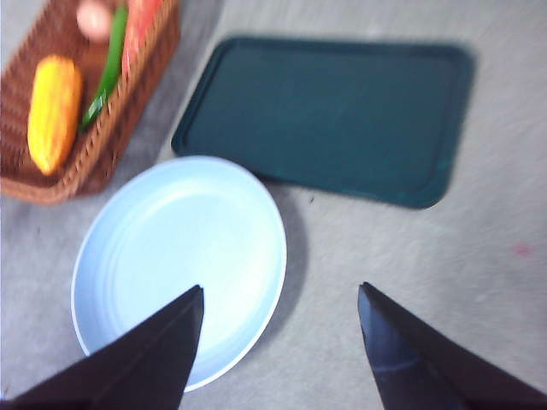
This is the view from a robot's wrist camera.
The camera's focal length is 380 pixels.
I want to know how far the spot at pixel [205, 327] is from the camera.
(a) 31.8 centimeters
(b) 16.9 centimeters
a
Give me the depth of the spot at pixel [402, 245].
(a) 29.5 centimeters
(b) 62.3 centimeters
a
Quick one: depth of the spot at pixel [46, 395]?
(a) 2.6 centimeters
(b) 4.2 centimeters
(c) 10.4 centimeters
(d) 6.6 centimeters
d
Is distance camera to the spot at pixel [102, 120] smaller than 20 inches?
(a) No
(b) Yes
b
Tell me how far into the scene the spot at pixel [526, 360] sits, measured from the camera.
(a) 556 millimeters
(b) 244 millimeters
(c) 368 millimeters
b
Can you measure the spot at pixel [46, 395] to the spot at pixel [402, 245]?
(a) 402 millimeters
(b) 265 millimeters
b
